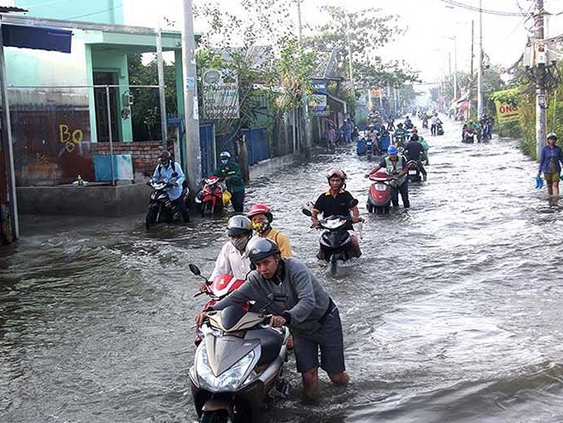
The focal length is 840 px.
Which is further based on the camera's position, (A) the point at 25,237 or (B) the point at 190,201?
(B) the point at 190,201

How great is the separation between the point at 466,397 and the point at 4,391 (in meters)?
3.68

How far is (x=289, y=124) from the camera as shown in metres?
37.2

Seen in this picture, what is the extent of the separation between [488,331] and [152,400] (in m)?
3.33

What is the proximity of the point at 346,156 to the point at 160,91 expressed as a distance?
68.1 feet

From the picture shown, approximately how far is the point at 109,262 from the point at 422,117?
222 feet

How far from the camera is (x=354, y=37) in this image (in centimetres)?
6360

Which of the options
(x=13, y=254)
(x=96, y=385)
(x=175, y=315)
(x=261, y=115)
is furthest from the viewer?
(x=261, y=115)

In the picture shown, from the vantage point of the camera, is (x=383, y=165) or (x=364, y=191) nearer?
(x=383, y=165)

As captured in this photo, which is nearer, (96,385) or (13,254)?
(96,385)

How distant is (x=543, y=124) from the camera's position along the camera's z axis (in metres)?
25.9

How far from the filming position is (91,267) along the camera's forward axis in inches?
478

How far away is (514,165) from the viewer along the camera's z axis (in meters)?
28.5

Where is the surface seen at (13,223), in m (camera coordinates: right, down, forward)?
(-4.54, 0.20, 14.23)

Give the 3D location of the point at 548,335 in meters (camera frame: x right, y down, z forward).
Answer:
(2.46, 1.14, 7.65)

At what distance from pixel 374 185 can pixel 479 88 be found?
40059mm

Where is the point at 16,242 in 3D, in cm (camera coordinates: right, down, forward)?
(-450, 53, 1427)

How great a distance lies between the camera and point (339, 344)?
20.0 ft

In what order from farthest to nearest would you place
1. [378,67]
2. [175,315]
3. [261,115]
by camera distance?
1. [378,67]
2. [261,115]
3. [175,315]

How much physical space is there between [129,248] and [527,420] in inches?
355

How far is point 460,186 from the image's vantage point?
22.3m

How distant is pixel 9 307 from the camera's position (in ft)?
31.9

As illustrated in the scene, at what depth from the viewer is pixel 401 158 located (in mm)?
17434
